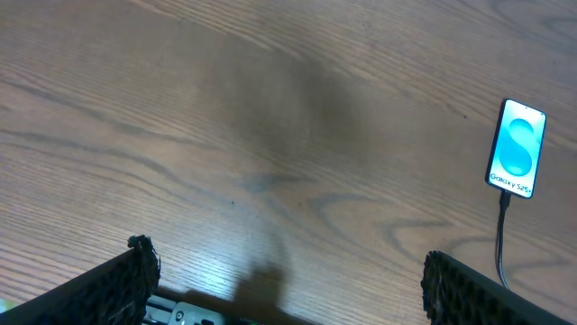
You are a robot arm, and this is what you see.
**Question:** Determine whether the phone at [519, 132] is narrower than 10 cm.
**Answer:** Yes

